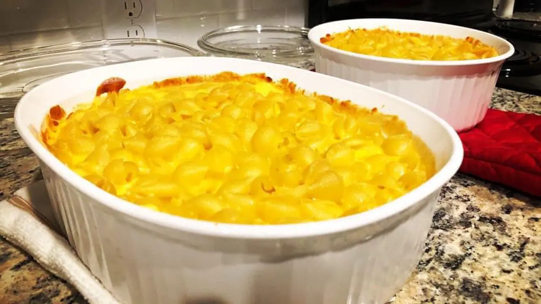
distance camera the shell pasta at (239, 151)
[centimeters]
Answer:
53.0 centimeters
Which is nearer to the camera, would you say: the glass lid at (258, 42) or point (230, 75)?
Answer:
point (230, 75)
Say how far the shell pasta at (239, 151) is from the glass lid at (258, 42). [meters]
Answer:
0.444 meters
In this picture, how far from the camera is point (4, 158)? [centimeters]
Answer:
64.5 centimeters
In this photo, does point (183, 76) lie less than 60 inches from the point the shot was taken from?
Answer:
yes
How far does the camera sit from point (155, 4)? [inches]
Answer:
33.8 inches
